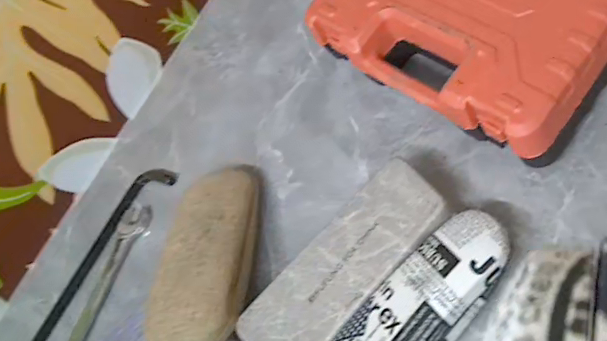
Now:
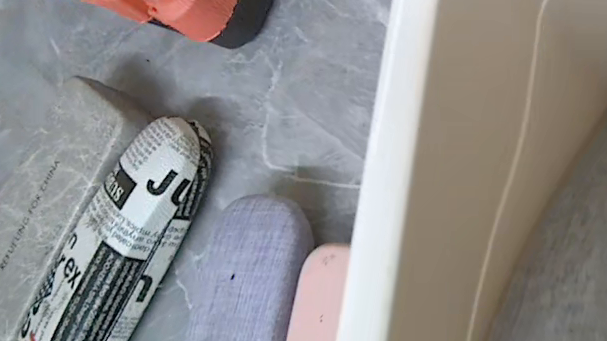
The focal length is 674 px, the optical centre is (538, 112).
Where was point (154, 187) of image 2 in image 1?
[476, 267]
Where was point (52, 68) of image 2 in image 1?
[350, 141]
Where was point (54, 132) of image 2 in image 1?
[376, 198]
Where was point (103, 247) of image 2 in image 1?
[425, 306]
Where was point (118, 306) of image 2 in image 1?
out of view
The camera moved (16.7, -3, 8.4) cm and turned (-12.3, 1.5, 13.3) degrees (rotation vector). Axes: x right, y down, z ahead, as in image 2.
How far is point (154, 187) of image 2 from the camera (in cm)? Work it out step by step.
Match in image 1: (476, 267)
Lens distortion: small, but non-square pixels can throw off triangulation
Estimated depth ≈ 36.2 cm
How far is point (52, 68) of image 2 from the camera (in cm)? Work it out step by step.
Match in image 1: (350, 141)
Lens distortion: small
With the camera's turn undone = (350, 141) rotated by (12.3, -1.5, -13.3) degrees = (325, 42)
Parallax in x = 325 - 52 = 273 px
Pixels from centre = 325 - 538 = -213 px
Depth = (focal length · move right - pixels from centre · move ahead) / parallax = (674 · 16.7 - (-213) · 8.4) / 273 = (11255.8 - (-1789.2)) / 273 = 13045 / 273 = 47.8 cm
